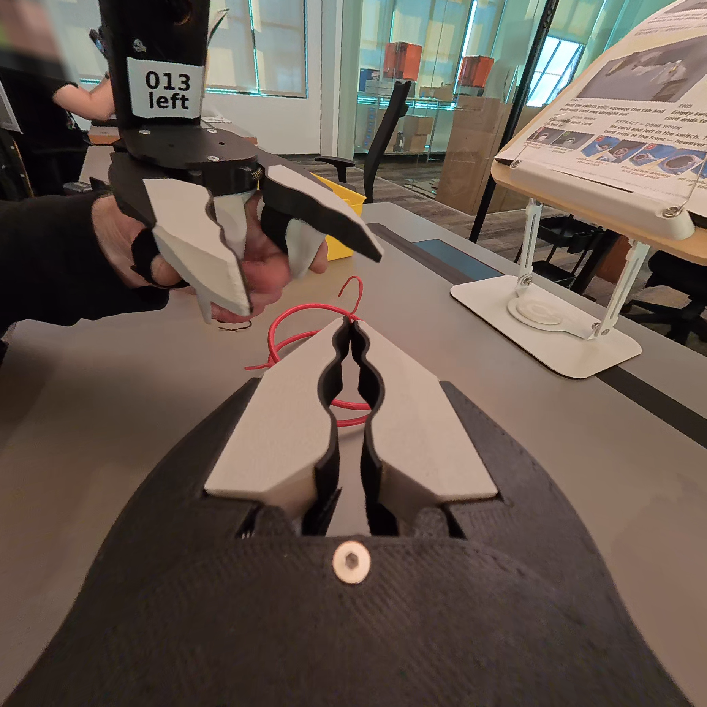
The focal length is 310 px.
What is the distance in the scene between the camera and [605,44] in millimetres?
3914

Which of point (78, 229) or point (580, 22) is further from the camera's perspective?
point (580, 22)

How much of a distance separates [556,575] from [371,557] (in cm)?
3.2

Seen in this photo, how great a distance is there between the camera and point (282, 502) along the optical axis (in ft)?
0.214

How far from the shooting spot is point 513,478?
6.8 cm

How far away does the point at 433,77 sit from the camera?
4.927m

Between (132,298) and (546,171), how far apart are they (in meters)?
0.449

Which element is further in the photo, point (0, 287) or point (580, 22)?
point (580, 22)

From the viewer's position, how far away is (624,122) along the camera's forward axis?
338 mm

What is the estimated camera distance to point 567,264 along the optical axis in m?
2.481

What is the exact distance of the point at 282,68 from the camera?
4232 mm

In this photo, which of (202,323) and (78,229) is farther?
(202,323)

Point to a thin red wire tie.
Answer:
(296, 338)

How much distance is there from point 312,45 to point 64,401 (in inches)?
230.59

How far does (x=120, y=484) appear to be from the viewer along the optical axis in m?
0.226

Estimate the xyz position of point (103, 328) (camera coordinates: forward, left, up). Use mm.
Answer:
(359, 297, 30)

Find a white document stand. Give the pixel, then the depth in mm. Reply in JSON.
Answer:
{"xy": [558, 327], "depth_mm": 425}

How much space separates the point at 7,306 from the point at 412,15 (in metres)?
6.470

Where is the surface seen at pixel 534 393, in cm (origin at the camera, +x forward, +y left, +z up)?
(33.5, -19.6, -4.4)
